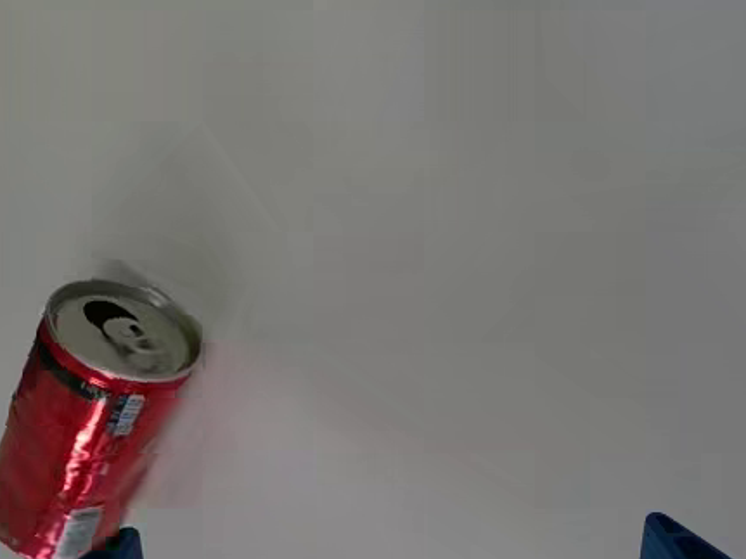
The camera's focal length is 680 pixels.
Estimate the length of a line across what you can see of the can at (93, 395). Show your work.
Real size ≈ 11.1 cm
Edges: (19, 555), (147, 280)
Apparent size = sqrt((147 - 19)^2 + (555 - 280)^2) = 303 px
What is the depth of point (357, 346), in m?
0.226
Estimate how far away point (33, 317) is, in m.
0.289
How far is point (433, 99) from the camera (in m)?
0.194
